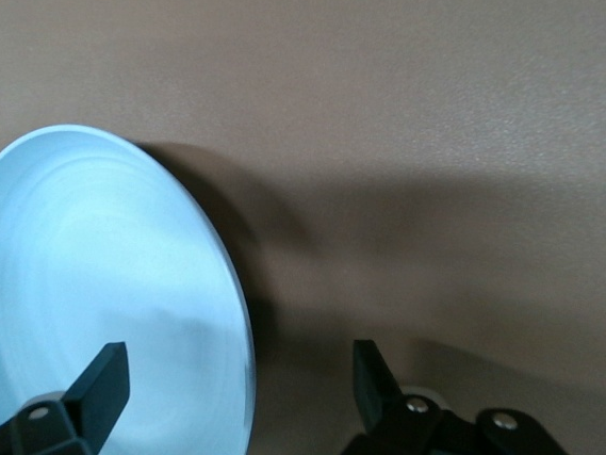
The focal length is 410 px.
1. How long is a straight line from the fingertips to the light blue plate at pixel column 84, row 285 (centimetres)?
11.5 centimetres
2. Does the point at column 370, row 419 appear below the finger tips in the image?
yes
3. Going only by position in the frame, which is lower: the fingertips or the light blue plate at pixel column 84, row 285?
the fingertips
